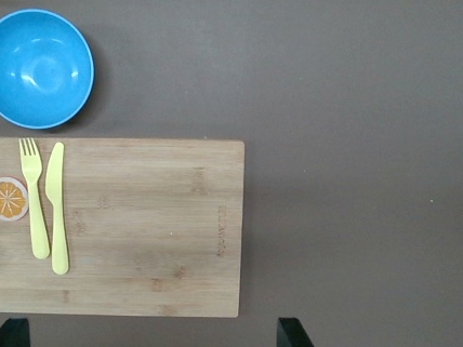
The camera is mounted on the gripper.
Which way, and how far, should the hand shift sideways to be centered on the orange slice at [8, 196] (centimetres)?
Something like 21.2 cm left.
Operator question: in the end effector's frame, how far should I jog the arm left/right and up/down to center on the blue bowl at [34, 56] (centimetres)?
You'd move 17.1 cm left and 16.9 cm up.
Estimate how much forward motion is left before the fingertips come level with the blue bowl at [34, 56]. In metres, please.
0.366 m along the approach axis.
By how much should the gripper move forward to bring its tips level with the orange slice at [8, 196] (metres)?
The orange slice at [8, 196]: 0.373 m.
